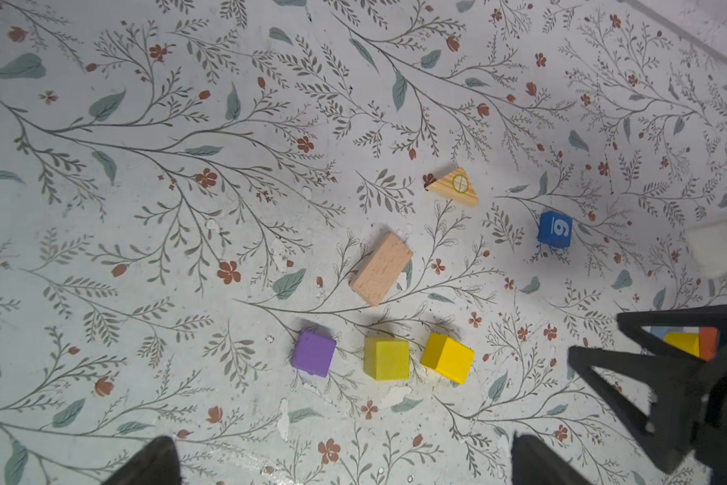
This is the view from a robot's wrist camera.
For someone standing across from the camera and looking straight back at it, is the tan triangle to the left or right of the purple cube at [313, 348]?
=> left
Which way, right or left in the image, would the yellow cube at [447, 357] be shoved if the purple cube at [313, 348] were pushed straight into it?
=> right
If someone viewed this photo upside down, would the tan triangle look higher than the purple cube at [313, 348] to them?
=> no
Which direction, left or right, do you sweep the tan triangle to get it farther from the gripper, as the camera sees it?
=> right
